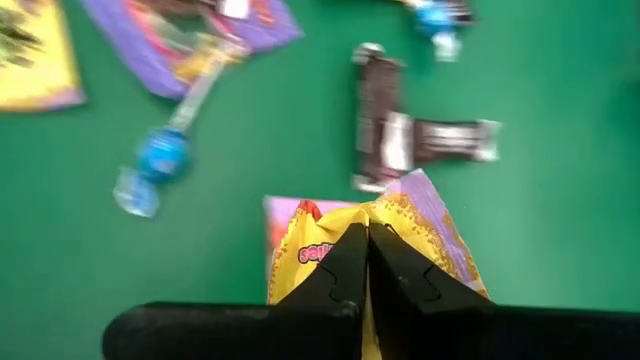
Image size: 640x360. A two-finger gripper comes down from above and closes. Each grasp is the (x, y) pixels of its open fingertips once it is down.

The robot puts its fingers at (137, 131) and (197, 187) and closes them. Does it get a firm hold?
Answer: Yes

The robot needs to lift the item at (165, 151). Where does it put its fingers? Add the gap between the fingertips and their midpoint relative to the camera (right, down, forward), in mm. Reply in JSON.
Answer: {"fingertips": [[137, 132], [196, 186]], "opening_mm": 39, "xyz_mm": [-77, -11, 158]}

